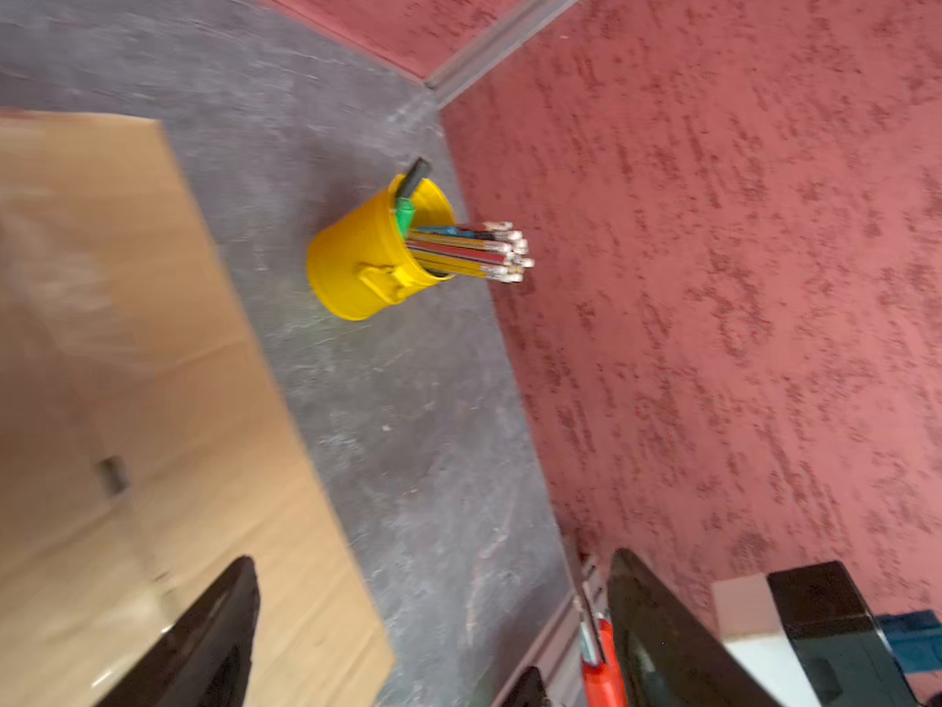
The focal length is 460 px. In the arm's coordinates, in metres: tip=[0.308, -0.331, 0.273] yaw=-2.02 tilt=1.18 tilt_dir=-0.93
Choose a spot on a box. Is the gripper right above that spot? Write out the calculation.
Box: pixel (22, 347)
Going straight down, the gripper lands at: (208, 585)
Error right in the picture ≈ -0.067 m
Error up in the picture ≈ 0.054 m
Picture right, in the arm's axes = (cos(yaw), sin(yaw)) = (cos(-2.02), sin(-2.02)) = (-0.434, -0.901)
Picture up, in the arm's axes = (-sin(yaw), cos(yaw)) = (0.901, -0.434)
Move = error right × picture right + error up × picture up = -0.067 × (-0.434, -0.901) + 0.054 × (0.901, -0.434) = (0.078, 0.037) m
New position = tip + move = (0.308, -0.331) + (0.078, 0.037) = (0.386, -0.294) m
Distance to move = √(0.078² + 0.037²) = 0.086 m
Lined up (within 0.02 m)? 0.086 ≥ 0.02, so no
